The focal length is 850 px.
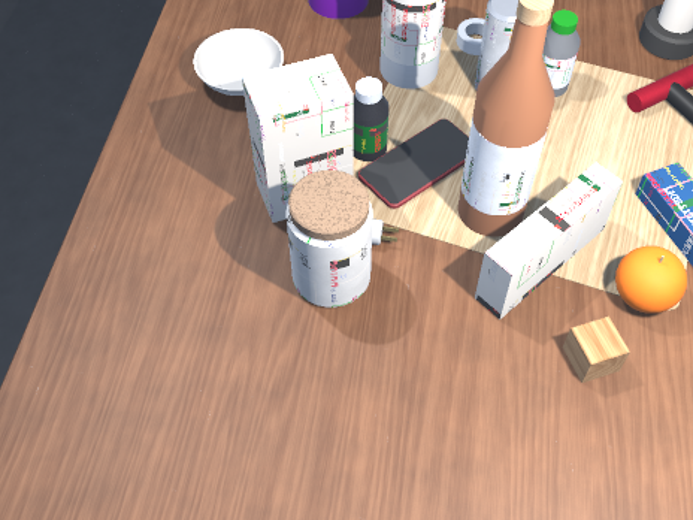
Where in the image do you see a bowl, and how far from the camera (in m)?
(236, 59), 1.118 m

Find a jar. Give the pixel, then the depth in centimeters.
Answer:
[330, 238], 80.7 centimeters

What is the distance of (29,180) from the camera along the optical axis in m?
2.20

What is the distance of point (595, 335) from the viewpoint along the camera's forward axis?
2.763 ft

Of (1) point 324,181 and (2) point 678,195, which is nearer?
(1) point 324,181

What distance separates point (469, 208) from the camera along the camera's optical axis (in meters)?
0.94

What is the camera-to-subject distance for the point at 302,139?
876 millimetres

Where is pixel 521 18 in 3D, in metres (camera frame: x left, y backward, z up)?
(-0.153, -0.737, 0.210)

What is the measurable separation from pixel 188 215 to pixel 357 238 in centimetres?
25.2

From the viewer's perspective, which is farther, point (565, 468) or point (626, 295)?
point (626, 295)

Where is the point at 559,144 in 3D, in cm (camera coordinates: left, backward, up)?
(-26.0, -103.7, 14.1)

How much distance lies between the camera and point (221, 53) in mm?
1112

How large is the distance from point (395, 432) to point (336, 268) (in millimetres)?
169

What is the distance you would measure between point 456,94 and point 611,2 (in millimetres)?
296

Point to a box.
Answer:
(297, 126)

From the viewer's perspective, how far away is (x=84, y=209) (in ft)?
3.23

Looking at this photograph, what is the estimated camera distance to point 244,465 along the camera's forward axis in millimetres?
815

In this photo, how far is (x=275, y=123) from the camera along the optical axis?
84.3 centimetres

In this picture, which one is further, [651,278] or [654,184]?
[654,184]

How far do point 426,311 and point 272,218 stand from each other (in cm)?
20.4
